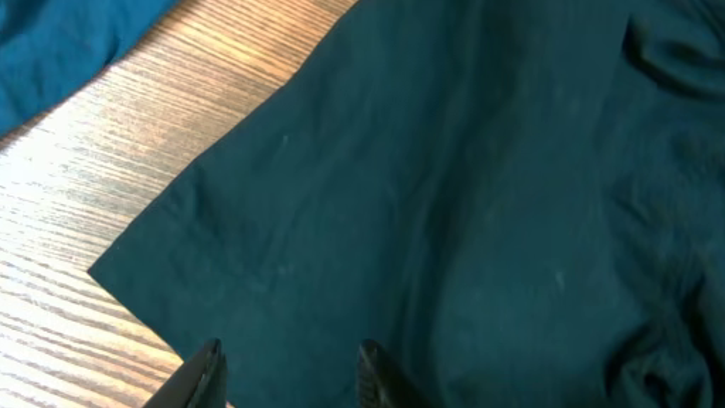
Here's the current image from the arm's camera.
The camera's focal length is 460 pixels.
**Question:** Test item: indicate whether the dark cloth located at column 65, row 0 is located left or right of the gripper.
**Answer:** Left

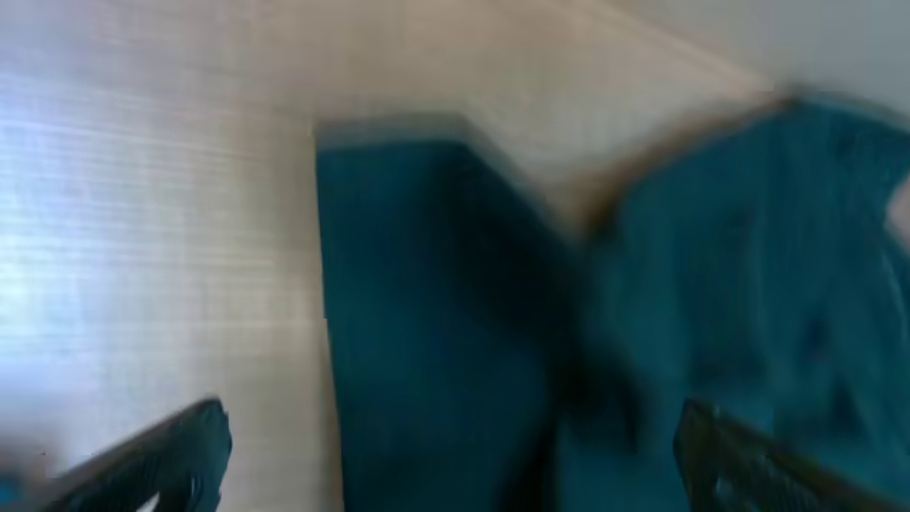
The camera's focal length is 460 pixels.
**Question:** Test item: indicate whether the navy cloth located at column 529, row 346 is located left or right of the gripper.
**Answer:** Right

